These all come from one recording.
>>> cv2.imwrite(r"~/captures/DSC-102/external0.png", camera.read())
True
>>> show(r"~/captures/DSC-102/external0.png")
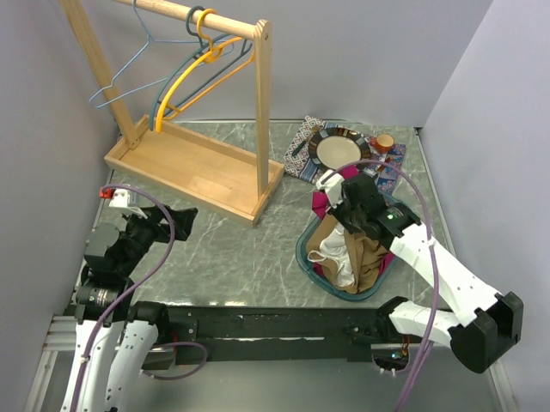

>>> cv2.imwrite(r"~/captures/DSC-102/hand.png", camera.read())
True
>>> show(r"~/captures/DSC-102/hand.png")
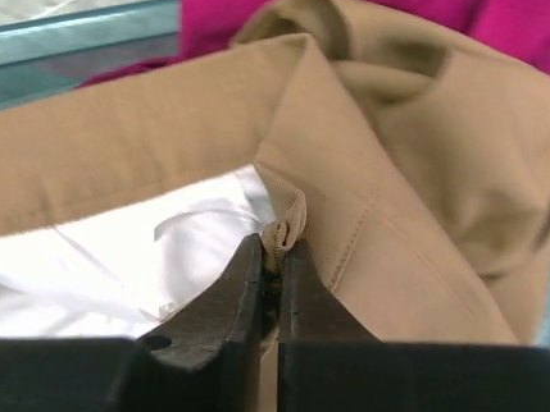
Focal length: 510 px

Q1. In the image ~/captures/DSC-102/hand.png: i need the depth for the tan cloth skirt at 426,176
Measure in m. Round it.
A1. 0.20 m

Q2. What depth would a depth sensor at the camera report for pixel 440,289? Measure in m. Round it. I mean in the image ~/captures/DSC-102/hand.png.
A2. 0.17 m

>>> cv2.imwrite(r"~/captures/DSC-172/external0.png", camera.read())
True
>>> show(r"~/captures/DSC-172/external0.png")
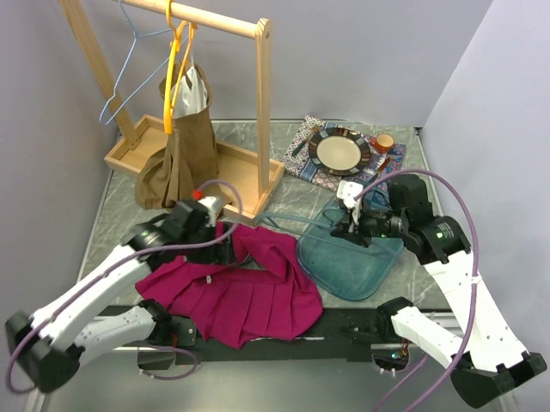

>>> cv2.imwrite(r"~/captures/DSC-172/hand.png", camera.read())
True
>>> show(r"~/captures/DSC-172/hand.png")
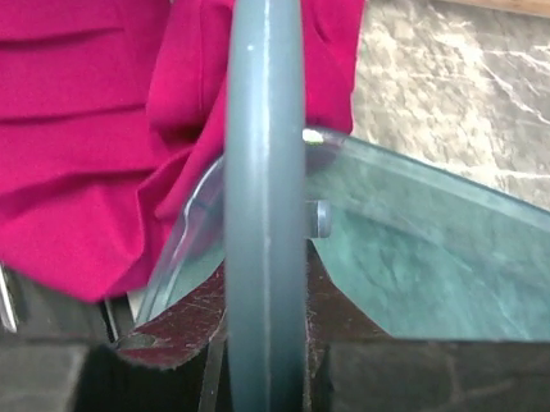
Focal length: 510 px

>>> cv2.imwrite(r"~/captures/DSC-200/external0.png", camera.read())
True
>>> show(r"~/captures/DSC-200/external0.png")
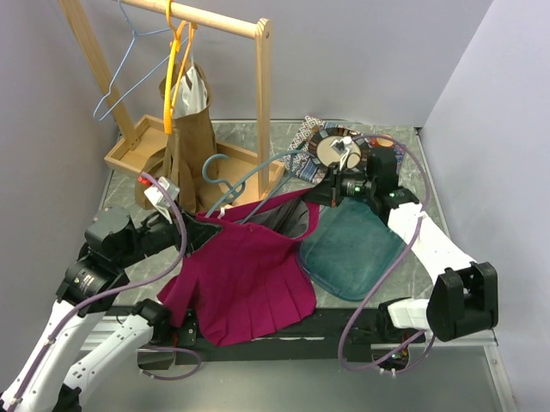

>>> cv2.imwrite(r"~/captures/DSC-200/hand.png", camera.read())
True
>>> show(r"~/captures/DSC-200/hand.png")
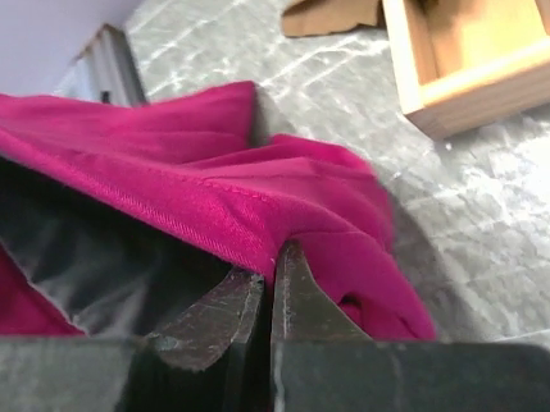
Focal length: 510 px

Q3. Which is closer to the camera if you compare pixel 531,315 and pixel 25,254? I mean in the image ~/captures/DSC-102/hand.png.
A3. pixel 25,254

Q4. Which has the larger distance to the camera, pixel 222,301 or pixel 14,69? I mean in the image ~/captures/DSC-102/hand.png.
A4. pixel 14,69

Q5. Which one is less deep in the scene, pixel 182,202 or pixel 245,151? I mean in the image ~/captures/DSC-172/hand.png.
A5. pixel 245,151

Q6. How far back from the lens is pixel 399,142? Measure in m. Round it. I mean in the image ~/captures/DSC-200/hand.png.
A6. 0.39 m

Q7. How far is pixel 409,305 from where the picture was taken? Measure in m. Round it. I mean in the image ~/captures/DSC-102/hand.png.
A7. 0.16 m

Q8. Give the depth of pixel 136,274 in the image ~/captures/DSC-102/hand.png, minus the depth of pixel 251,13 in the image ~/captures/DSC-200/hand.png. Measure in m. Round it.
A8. -0.38 m

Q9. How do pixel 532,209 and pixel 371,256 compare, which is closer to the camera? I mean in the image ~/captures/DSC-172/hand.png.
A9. pixel 532,209

